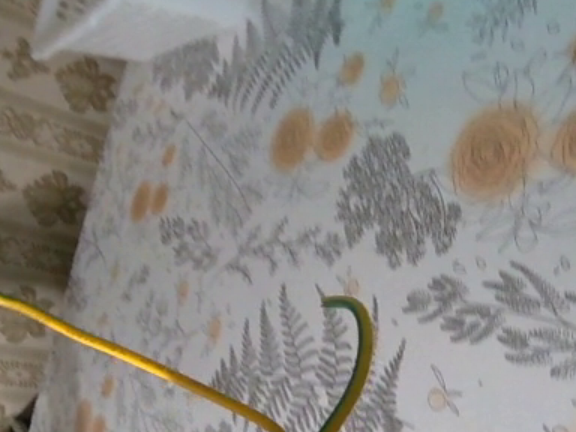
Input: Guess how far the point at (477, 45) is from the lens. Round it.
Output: 0.27 m.
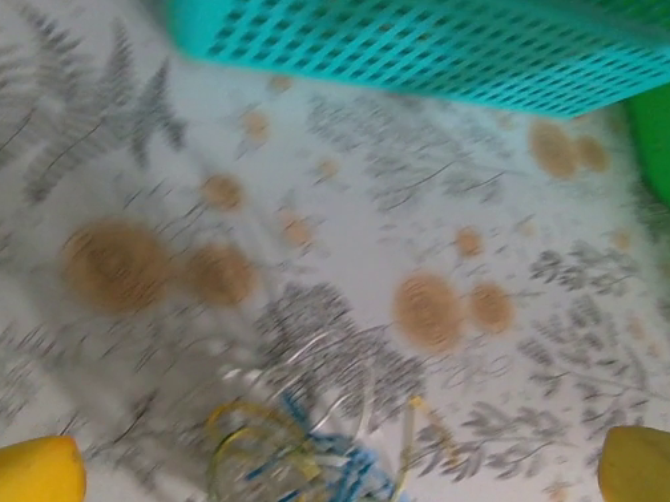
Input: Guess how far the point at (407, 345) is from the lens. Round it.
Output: 0.25 m.
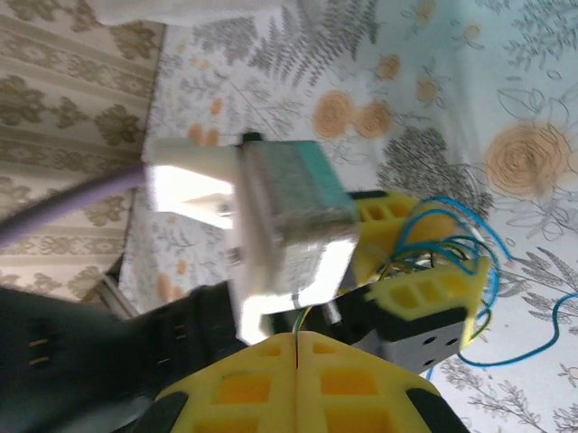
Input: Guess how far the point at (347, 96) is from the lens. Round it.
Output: 0.28 m.
